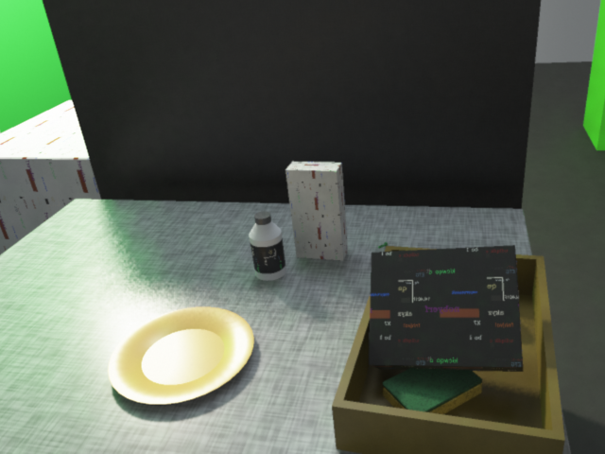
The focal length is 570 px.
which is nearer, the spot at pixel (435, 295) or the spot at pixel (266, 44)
The spot at pixel (435, 295)
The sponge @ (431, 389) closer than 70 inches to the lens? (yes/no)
Yes
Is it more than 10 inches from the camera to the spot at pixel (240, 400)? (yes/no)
Yes
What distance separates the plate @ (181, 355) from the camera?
35.4 inches
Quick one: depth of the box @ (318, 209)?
41.8 inches
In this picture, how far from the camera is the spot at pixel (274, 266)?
41.6 inches
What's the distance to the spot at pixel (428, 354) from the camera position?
29.5 inches
